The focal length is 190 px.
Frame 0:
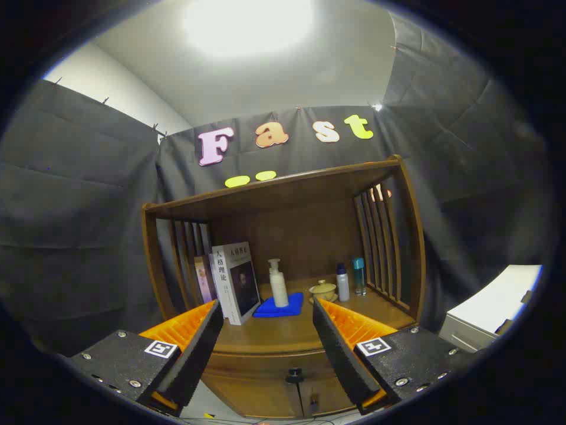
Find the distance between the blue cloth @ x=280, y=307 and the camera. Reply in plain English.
The range from the camera to the blue cloth @ x=280, y=307 is 0.507 m.
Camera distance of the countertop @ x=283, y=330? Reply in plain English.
The countertop @ x=283, y=330 has a depth from the camera of 0.385 m.
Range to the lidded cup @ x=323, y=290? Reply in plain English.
The lidded cup @ x=323, y=290 is at a depth of 0.504 m.
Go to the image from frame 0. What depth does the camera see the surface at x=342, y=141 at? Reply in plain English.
Measured from the camera, the surface at x=342, y=141 is 1.254 m away.
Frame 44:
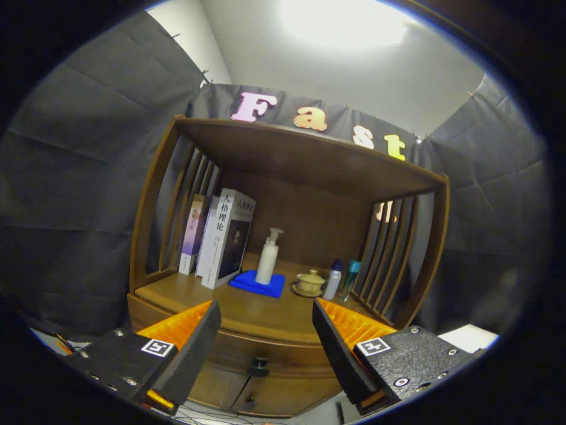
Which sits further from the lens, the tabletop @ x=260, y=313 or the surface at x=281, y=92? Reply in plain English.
Of the two, the surface at x=281, y=92 and the tabletop @ x=260, y=313, the farther is the surface at x=281, y=92.
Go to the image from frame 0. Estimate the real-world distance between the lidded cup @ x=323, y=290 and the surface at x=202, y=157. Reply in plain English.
The distance separating the lidded cup @ x=323, y=290 and the surface at x=202, y=157 is roughly 1.217 m.
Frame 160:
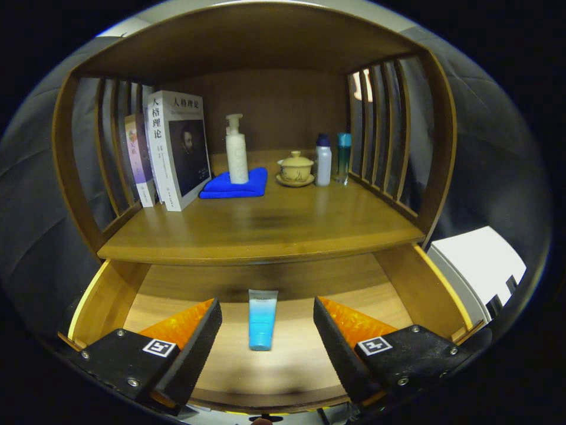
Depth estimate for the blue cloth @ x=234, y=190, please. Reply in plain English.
The blue cloth @ x=234, y=190 lies at roughly 0.377 m from the camera.
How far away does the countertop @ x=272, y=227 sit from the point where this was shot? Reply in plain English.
From the viewpoint of this photo, the countertop @ x=272, y=227 is 0.276 m away.
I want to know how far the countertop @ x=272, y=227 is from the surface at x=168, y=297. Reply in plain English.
The estimated distance from the surface at x=168, y=297 to the countertop @ x=272, y=227 is 0.225 m.
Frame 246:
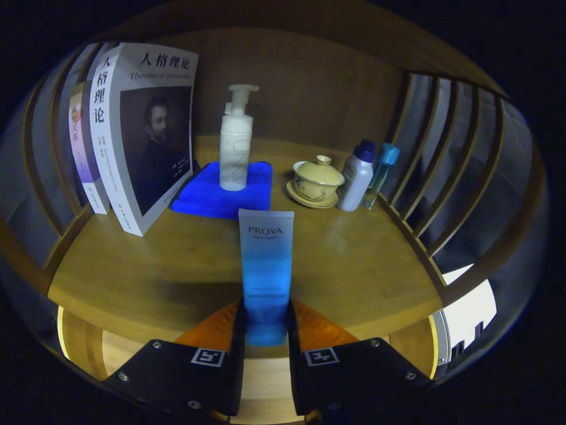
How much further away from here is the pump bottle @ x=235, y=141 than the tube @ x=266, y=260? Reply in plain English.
The front-to-back separation from the tube @ x=266, y=260 back to the pump bottle @ x=235, y=141 is 0.112 m.
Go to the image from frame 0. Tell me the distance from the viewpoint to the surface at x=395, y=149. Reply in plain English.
The estimated depth of the surface at x=395, y=149 from the camera is 1.155 m.
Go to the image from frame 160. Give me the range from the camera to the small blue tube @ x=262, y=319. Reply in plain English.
By my estimate, the small blue tube @ x=262, y=319 is 0.221 m from the camera.
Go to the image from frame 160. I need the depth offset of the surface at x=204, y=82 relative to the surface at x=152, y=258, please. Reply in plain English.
The range offset of the surface at x=204, y=82 beyond the surface at x=152, y=258 is 0.154 m.
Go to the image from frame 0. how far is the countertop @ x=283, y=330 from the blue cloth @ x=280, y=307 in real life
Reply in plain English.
Going straight from the blue cloth @ x=280, y=307 to the countertop @ x=283, y=330 covers 0.123 m.
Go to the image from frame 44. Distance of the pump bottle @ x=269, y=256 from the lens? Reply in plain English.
From the lens, the pump bottle @ x=269, y=256 is about 0.493 m away.
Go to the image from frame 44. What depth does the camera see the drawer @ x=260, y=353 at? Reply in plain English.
Looking through the camera, the drawer @ x=260, y=353 is about 0.238 m away.
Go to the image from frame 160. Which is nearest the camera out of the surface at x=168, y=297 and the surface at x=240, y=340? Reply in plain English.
Looking at the surface at x=168, y=297 and the surface at x=240, y=340, what sits nearer the lens is the surface at x=240, y=340.
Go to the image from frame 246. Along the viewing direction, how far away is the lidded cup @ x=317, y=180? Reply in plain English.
The lidded cup @ x=317, y=180 is at a depth of 0.261 m.
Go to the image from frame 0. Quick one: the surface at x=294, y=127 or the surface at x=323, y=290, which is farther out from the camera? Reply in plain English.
Between the surface at x=323, y=290 and the surface at x=294, y=127, the greater distance from the camera belongs to the surface at x=294, y=127.
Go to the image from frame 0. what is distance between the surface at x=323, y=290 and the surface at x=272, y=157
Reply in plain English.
The surface at x=323, y=290 and the surface at x=272, y=157 sit about 1.010 m from each other.
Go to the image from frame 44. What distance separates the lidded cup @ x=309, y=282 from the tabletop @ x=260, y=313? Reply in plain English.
A string stretched from the lidded cup @ x=309, y=282 to the tabletop @ x=260, y=313 would measure 0.174 m.
